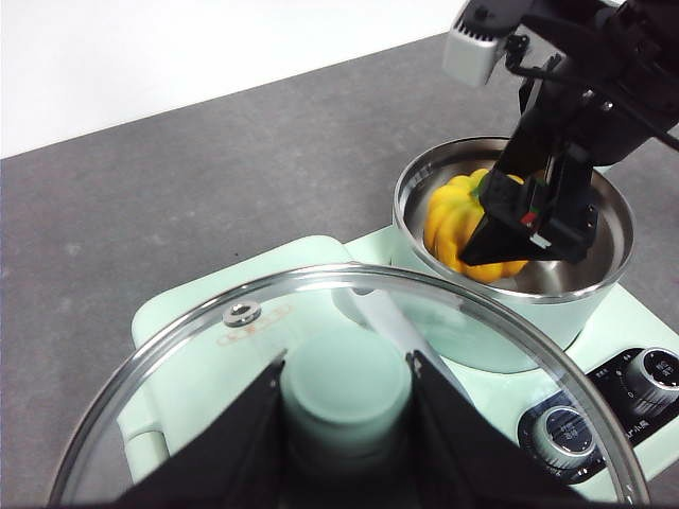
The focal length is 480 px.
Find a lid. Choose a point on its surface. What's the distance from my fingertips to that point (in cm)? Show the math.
Where the fingertips would meet: at (351, 370), depth: about 12.3 cm
Lid: at (333, 341), depth: about 11.3 cm
Forward = object depth - fingertip depth = 11.3 - 12.3 = -1.0 cm
Right of the fingertips: about -0.4 cm
Down from the fingertips: about -0.9 cm
Distance = sqrt(forward^2 + right^2 + down^2) = sqrt((-1.0)^2 + (-0.4)^2 + (-0.9)^2) = 1.4 cm
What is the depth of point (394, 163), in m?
0.581
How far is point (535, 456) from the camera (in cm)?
29.4
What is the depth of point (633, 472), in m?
0.131
